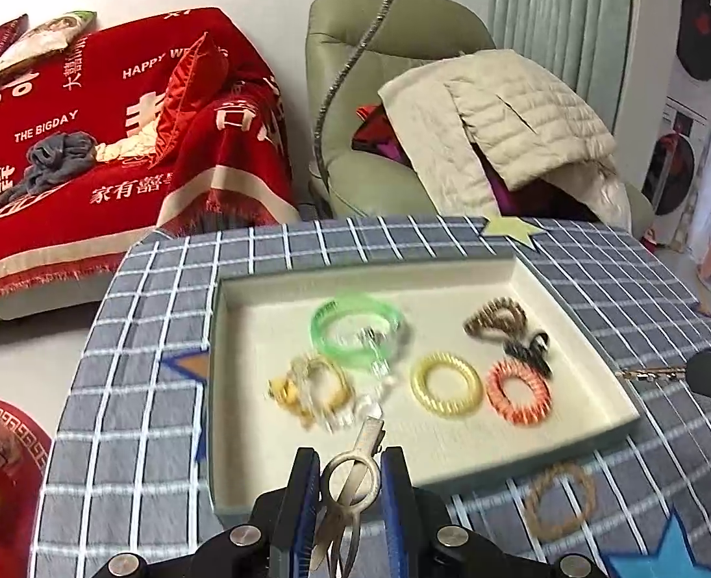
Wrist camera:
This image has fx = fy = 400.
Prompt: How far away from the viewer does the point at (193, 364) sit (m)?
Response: 0.294 m

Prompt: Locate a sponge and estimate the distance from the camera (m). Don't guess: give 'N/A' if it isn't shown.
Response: N/A

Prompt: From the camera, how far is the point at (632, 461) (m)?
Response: 0.228 m

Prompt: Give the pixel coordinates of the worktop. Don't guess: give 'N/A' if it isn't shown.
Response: (671, 315)

